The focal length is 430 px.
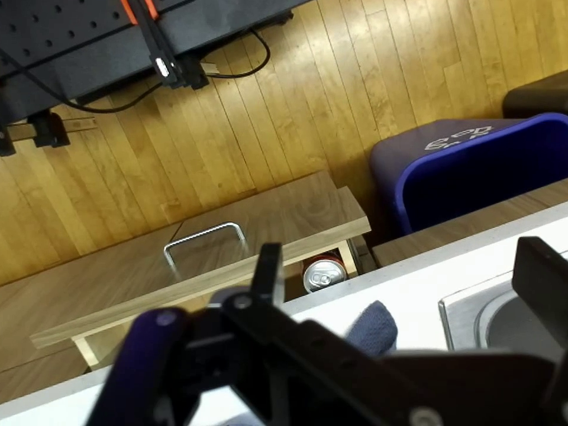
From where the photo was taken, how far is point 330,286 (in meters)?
0.517

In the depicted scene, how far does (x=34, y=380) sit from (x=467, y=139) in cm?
85.9

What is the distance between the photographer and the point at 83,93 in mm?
482

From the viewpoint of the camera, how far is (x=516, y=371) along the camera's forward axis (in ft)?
0.290

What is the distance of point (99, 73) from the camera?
0.474m

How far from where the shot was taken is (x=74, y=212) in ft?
4.419

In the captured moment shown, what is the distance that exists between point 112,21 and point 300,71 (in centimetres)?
83.1

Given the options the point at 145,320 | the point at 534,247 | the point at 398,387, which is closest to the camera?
the point at 398,387

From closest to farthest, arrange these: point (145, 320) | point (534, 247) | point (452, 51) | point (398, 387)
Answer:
point (398, 387)
point (145, 320)
point (534, 247)
point (452, 51)

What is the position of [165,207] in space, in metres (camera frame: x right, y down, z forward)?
(-0.354, -0.015, 1.343)

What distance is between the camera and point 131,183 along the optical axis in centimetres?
132.1

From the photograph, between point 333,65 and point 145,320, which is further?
point 333,65

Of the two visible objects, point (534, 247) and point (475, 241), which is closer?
point (534, 247)

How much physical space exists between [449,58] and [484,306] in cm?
93.9

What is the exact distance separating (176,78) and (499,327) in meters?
0.474

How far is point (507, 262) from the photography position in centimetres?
50.1

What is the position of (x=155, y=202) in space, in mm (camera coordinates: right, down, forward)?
(-382, -33, 1336)

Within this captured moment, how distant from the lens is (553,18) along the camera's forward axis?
1205 mm

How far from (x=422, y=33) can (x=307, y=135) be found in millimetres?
433

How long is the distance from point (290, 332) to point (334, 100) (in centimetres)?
121.8

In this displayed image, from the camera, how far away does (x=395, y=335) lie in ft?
1.666

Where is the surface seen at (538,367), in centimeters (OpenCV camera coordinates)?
(5.5, 3.3, 9.0)
